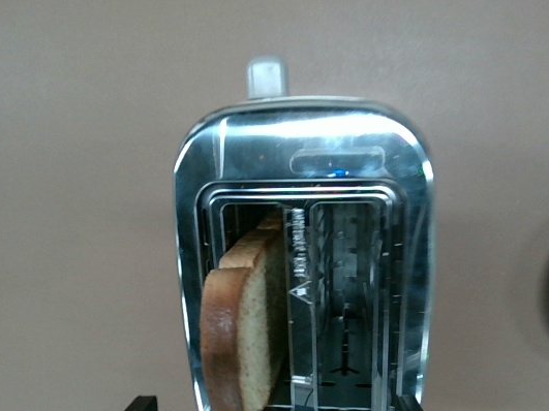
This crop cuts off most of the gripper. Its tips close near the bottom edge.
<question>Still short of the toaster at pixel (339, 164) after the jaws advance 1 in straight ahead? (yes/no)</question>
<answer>yes</answer>
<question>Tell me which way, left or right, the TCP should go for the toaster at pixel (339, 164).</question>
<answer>right</answer>
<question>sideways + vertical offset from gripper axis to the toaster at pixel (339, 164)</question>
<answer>right 1.2 in and up 4.1 in</answer>
